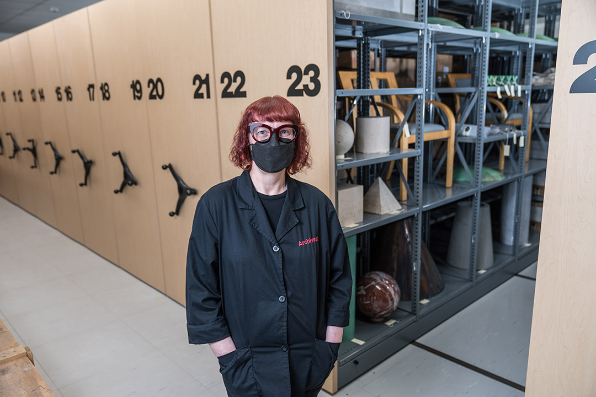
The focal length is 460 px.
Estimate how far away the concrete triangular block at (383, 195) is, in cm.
289.3
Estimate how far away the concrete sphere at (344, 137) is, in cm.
261.3
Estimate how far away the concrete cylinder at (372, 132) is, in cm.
281.6
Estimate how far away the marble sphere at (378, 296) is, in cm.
292.8
